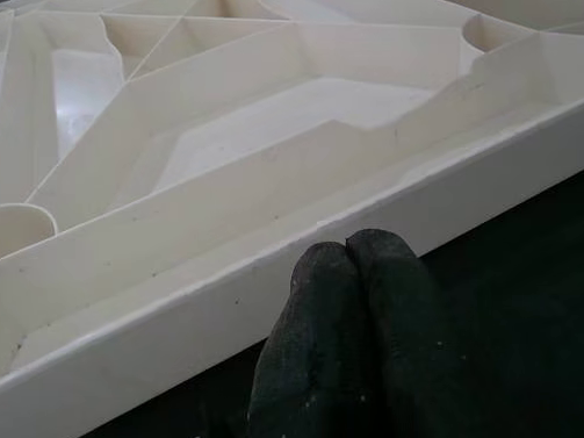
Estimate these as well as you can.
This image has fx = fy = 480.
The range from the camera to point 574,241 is 13 centimetres.
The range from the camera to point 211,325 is 12 centimetres.
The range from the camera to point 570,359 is 11 centimetres.
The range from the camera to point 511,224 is 14 centimetres.
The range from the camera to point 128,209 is 13 centimetres.
